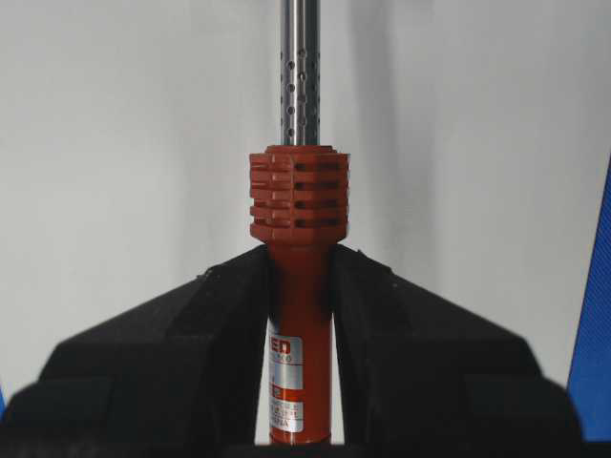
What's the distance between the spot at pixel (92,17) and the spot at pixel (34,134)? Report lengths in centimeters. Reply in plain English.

The vector from the spot at pixel (92,17) to the spot at pixel (34,134) has a length of 4.0 centimeters.

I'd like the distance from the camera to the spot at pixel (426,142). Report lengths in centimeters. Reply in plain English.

The spot at pixel (426,142) appears at a camera distance of 21.4 centimeters.

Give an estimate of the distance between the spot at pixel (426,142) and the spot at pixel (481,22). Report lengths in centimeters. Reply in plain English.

The vector from the spot at pixel (426,142) to the spot at pixel (481,22) has a length of 4.2 centimeters.

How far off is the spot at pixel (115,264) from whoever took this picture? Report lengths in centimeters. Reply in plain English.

By my estimate, the spot at pixel (115,264) is 21.3 centimeters from the camera.

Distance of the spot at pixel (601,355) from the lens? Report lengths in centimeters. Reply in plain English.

Measured from the camera, the spot at pixel (601,355) is 26.4 centimeters away.

